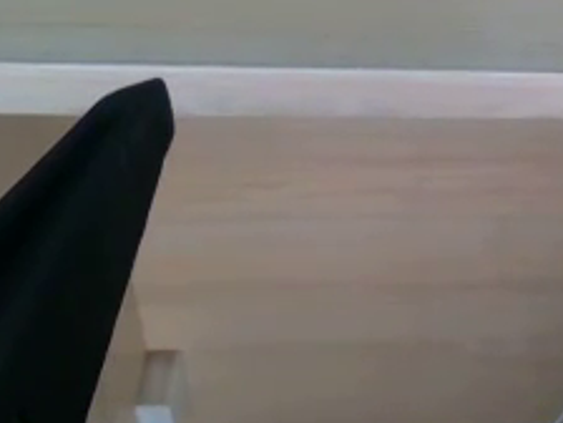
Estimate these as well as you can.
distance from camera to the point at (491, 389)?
roughly 1.116 m
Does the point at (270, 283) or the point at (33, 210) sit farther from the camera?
the point at (270, 283)
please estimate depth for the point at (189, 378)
roughly 1.144 m
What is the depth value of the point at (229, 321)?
roughly 1.059 m
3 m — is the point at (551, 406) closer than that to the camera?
yes
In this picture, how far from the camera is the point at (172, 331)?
roughly 1.080 m
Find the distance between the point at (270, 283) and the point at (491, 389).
roughly 0.355 m
